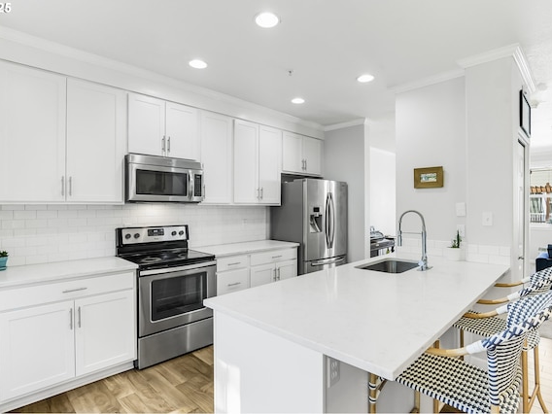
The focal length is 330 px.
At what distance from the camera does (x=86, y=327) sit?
243cm

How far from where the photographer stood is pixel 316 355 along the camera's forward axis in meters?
1.21

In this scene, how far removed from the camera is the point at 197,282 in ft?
10.2

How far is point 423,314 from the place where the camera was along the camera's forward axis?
1.46 metres

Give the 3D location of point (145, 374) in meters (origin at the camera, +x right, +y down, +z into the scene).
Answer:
(-1.05, 1.34, 2.64)

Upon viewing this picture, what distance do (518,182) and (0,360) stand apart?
13.4 feet

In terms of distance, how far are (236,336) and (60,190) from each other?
6.40 ft

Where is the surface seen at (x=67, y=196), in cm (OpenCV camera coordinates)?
(-164, -8, 260)

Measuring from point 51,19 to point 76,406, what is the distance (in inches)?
102

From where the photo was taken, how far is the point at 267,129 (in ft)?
13.8

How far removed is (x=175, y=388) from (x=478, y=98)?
10.9ft

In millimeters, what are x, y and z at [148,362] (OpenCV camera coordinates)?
(-1057, 1284, 2732)

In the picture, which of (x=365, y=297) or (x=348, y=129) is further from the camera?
(x=348, y=129)

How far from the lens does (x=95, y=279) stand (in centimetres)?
247

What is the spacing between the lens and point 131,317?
2658 millimetres

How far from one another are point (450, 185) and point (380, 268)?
104 cm

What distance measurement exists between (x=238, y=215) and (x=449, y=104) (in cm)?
261

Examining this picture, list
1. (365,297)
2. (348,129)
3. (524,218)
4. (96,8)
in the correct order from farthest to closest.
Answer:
(348,129) > (524,218) > (96,8) > (365,297)

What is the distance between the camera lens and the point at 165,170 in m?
3.09

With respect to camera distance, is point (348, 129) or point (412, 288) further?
point (348, 129)

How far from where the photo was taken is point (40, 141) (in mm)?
2474

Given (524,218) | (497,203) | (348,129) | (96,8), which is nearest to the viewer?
(96,8)

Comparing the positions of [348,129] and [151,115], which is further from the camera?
[348,129]
